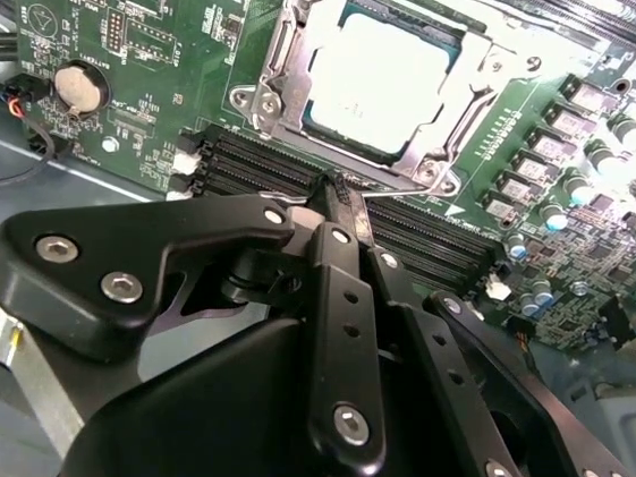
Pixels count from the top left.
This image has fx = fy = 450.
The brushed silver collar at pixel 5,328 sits 2.8 inches from the camera.
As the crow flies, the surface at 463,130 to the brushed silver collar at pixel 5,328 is 6.2 inches.
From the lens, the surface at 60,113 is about 7.9 inches away.
